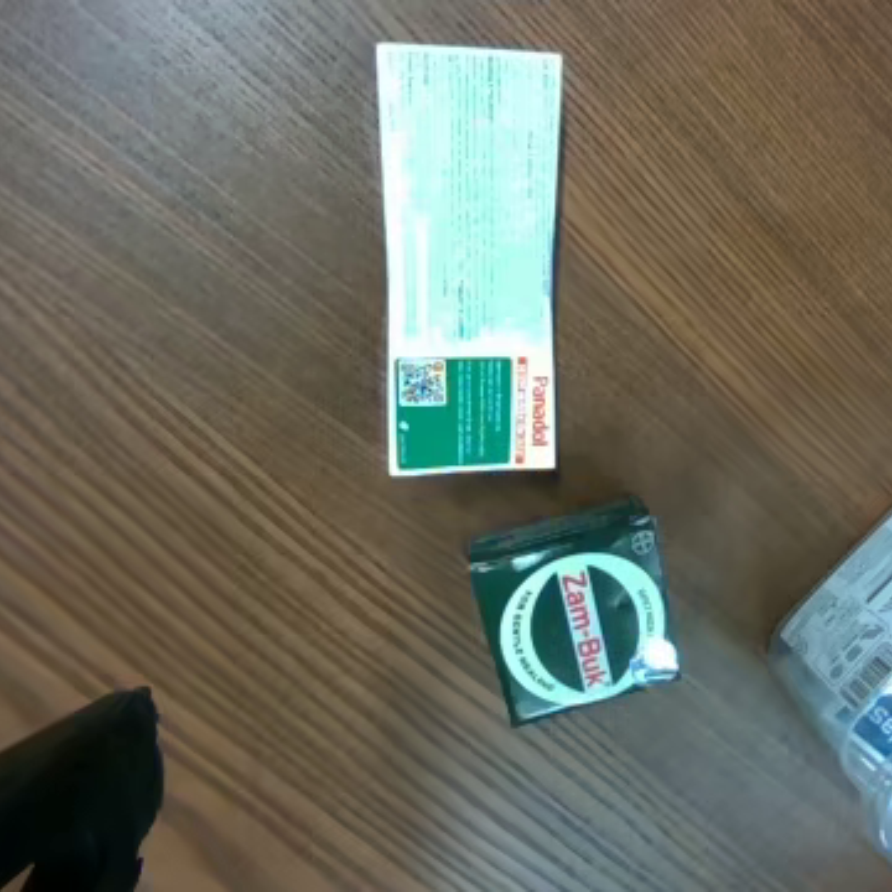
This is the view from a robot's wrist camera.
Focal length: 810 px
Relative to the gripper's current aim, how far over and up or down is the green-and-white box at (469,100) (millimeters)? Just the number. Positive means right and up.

[-23, 61]

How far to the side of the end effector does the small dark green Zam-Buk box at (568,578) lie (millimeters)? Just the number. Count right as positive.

5

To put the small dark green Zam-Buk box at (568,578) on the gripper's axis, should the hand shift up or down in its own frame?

down

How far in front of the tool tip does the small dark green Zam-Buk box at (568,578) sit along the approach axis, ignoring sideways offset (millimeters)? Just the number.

142

